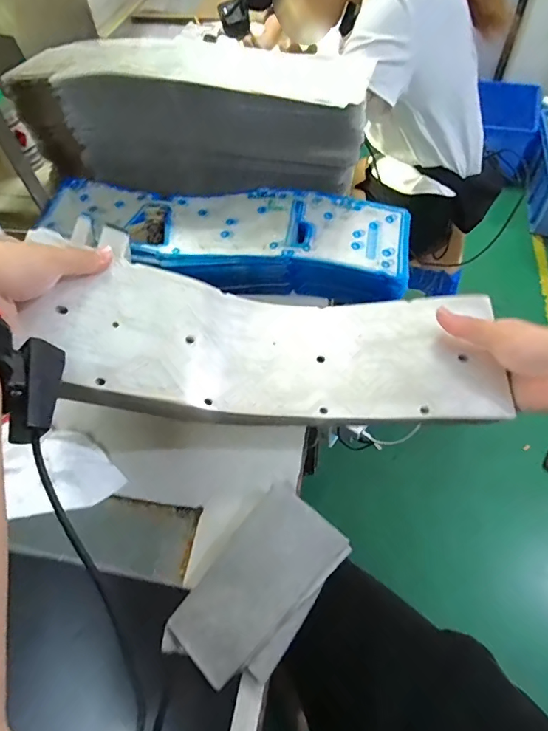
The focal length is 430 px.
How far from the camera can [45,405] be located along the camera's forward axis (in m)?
0.295

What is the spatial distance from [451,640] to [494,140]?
2395 millimetres

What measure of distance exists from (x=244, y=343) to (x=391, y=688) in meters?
0.476

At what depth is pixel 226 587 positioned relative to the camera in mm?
335

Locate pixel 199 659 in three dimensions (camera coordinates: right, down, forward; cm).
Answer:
(-5.5, 21.4, 31.3)

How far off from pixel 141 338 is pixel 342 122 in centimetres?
33.6

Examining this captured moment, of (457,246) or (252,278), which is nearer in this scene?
(252,278)

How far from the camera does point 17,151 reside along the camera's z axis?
1.651 feet

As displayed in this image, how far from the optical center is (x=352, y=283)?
1.659 ft

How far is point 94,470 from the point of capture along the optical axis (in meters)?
0.406

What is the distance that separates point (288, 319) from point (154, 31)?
3.683ft

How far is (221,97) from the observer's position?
50.2cm

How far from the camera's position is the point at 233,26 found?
77.0cm

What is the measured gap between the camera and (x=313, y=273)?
0.502 metres

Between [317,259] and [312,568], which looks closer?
[312,568]

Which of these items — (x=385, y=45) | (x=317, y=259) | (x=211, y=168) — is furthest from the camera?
(x=385, y=45)

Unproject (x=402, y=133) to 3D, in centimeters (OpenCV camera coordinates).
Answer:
(24.9, -45.2, 83.7)

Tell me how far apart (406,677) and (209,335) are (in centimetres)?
49.9

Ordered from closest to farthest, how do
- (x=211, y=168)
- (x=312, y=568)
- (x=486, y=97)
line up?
(x=312, y=568) < (x=211, y=168) < (x=486, y=97)

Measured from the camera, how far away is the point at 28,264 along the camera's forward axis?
311 mm

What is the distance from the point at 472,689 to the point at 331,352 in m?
0.455

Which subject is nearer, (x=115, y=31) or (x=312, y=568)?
(x=312, y=568)

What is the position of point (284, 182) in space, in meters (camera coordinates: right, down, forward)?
(0.015, -0.254, 0.595)
